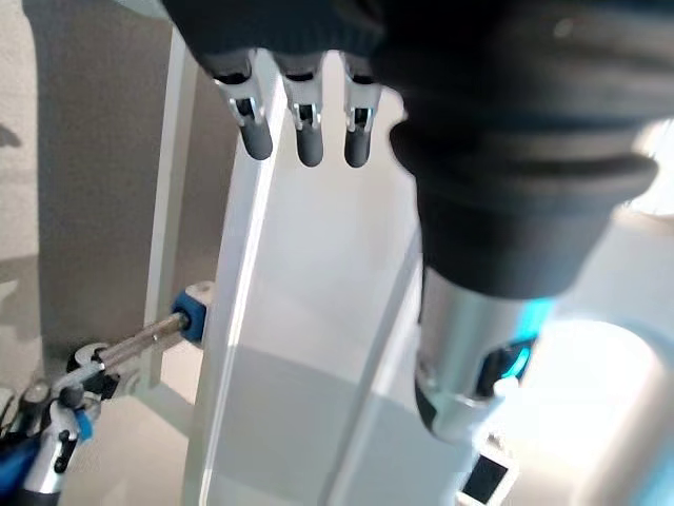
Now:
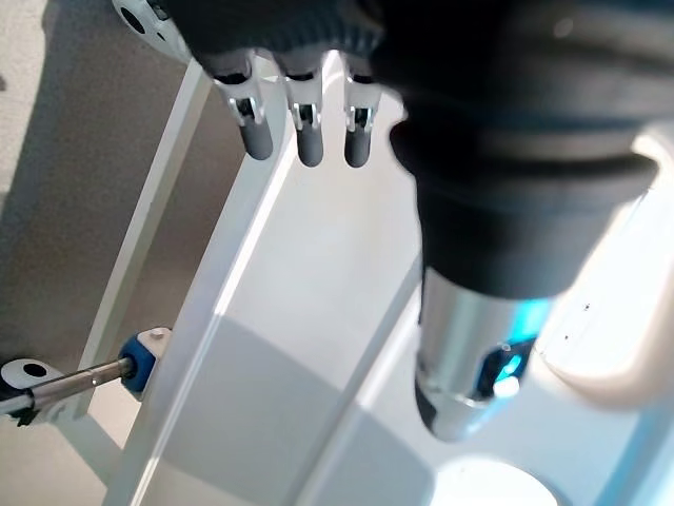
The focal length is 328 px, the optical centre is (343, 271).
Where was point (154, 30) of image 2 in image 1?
out of view
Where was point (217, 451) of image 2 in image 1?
[277, 381]
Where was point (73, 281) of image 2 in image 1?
[118, 267]
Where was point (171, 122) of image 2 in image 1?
[169, 86]
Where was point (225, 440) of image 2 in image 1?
[282, 369]
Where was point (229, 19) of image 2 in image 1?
on the gripper
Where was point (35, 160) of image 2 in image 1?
[54, 154]
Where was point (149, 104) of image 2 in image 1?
[145, 76]
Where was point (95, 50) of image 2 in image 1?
[81, 28]
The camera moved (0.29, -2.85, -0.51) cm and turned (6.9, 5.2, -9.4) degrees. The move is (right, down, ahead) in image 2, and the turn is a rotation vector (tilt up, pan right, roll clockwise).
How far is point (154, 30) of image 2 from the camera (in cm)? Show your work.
Same point in image 1: out of view, so can't triangulate
Depth ≈ 46.3 cm
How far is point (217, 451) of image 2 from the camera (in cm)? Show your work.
Same point in image 1: (277, 381)
Lens distortion: small
Without the rotation = (277, 381) rotated by (-6.9, -5.2, 9.4) degrees = (219, 414)
Shift in y = 414 − 451 = -37 px
Pixels from centre = 414 − 271 = 143 px
Depth = (focal length × move down − pixels from centre × move ahead) ÷ shift = (328 × (-2.85) − 143 × (-0.51)) ÷ (-37) = (-934.8 − (-72.93)) ÷ (-37) = -861.87 ÷ (-37) = 23.3 cm
